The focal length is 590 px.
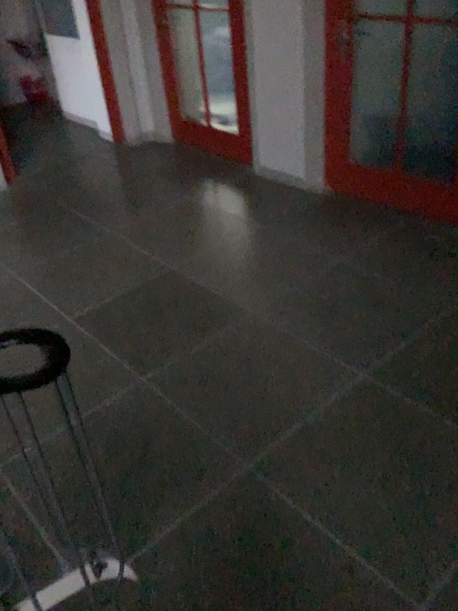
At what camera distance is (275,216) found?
12.3 ft

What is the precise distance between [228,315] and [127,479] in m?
1.03

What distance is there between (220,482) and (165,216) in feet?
7.27

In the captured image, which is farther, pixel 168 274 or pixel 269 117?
pixel 269 117

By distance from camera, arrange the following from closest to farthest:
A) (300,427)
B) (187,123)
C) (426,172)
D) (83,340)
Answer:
1. (300,427)
2. (83,340)
3. (426,172)
4. (187,123)

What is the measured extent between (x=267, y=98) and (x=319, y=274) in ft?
5.14

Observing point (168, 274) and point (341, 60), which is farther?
point (341, 60)

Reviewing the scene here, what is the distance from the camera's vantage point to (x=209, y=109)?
4.70 m

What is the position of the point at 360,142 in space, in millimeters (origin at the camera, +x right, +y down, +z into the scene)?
(873, -1081, 3865)

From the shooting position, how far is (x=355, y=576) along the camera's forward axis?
1777 millimetres

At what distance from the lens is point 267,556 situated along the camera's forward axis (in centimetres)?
186

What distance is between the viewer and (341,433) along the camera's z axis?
7.33ft

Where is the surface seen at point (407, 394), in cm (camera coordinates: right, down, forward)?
(71, 36, 237)

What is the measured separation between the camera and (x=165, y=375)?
2607 millimetres

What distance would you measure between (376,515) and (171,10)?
4.12 meters

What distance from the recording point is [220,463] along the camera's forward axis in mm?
2168

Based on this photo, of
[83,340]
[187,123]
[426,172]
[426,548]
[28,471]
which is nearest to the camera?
[426,548]

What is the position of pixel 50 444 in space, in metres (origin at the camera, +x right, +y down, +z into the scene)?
(-0.64, 0.50, 2.13)

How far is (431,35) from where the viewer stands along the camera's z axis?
3.18 meters

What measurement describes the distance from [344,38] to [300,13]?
30 cm

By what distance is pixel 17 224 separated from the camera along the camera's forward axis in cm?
402

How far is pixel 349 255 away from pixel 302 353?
0.88 m

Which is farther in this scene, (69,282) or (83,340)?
(69,282)
